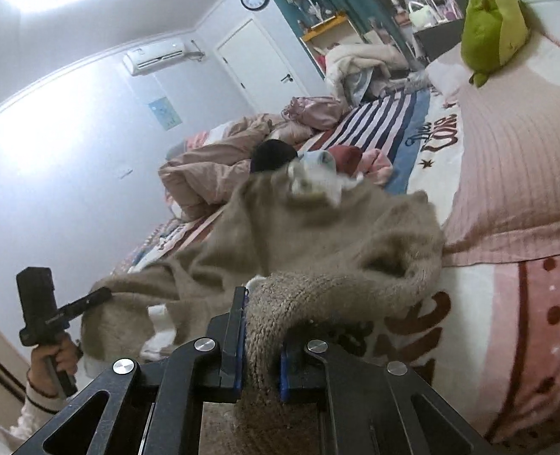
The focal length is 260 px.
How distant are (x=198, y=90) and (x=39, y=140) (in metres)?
2.192

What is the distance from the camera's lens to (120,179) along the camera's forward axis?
2.304 meters

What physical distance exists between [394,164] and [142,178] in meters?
2.613

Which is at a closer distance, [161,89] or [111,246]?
[111,246]

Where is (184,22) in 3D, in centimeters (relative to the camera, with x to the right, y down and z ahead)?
(-130.8, -299.1, 275.0)

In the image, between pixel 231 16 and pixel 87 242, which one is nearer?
pixel 87 242

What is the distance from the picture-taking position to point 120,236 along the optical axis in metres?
2.246

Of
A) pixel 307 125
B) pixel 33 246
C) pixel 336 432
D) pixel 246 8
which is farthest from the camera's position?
pixel 246 8

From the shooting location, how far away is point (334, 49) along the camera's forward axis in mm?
1724

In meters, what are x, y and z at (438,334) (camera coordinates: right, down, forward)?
(0.154, 0.101, 0.202)

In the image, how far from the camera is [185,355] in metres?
0.071

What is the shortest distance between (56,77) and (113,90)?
2.491 ft

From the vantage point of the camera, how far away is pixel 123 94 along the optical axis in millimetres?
2336

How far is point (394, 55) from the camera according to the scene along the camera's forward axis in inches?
59.82

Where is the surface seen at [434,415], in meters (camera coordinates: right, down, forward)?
(0.042, 0.049, 0.047)

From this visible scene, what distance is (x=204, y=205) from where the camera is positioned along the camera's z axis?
104.8cm

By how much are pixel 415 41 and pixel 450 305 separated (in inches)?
72.39

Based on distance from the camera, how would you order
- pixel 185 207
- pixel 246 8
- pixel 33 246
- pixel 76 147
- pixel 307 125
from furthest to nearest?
1. pixel 246 8
2. pixel 76 147
3. pixel 33 246
4. pixel 307 125
5. pixel 185 207

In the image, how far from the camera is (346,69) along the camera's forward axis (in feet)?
5.321

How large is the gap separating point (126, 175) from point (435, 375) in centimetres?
286.1

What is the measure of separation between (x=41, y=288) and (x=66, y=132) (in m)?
2.592

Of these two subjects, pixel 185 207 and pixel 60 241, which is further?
pixel 60 241

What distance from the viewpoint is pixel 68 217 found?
6.129ft
